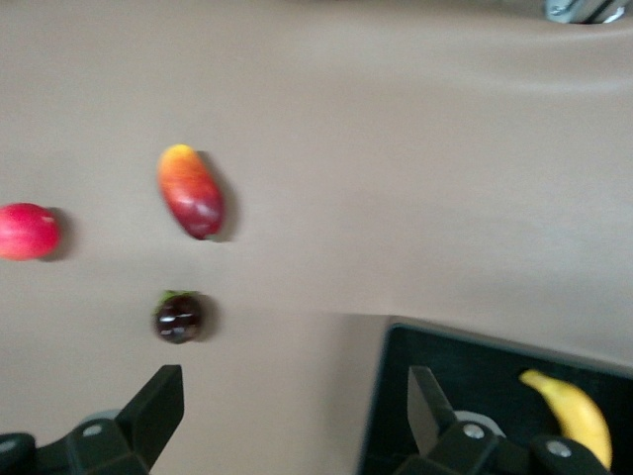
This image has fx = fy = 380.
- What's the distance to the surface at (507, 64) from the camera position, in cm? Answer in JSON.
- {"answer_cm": 45.4}
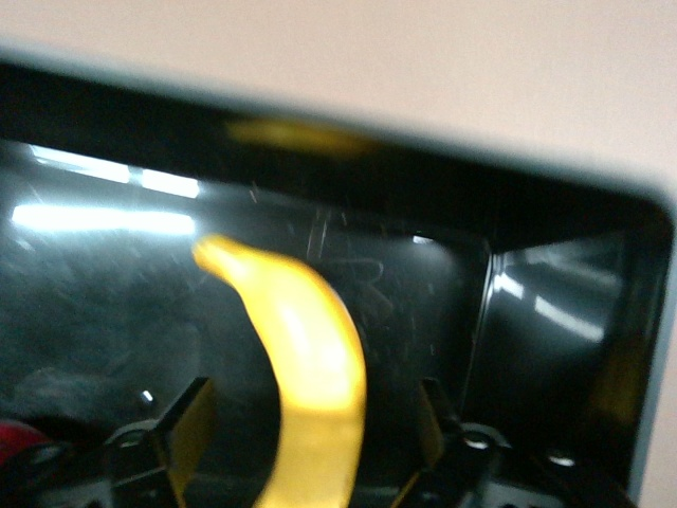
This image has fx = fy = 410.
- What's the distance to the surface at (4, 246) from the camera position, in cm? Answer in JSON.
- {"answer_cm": 19.3}
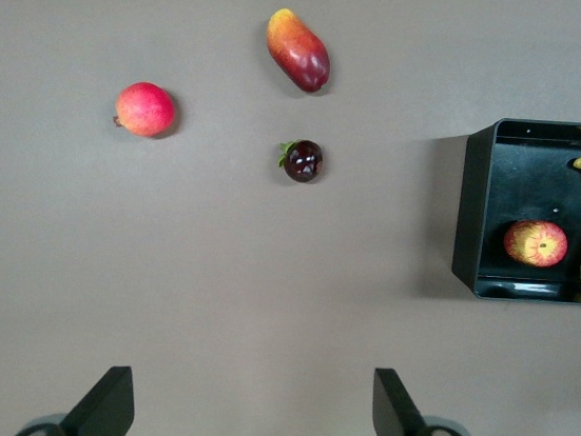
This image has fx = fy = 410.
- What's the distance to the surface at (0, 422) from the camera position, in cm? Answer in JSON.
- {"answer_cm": 68.5}
